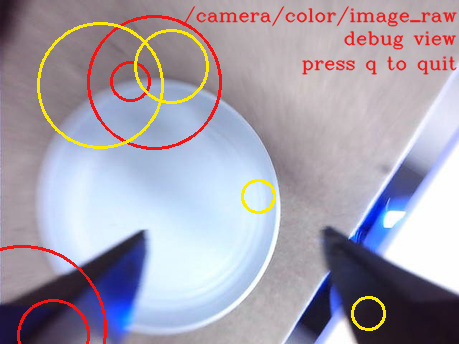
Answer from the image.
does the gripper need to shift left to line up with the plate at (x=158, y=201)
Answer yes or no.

yes

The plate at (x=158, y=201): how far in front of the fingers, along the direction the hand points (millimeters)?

145 mm

